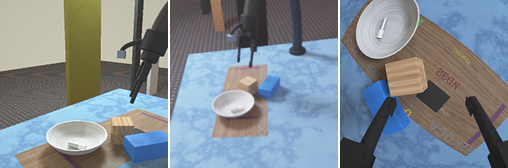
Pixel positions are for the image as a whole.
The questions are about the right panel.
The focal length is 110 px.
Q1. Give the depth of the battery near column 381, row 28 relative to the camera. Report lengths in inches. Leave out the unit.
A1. 8.6

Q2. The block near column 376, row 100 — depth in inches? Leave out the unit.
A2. 8.2

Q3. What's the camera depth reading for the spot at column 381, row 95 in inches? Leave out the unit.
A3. 8.1

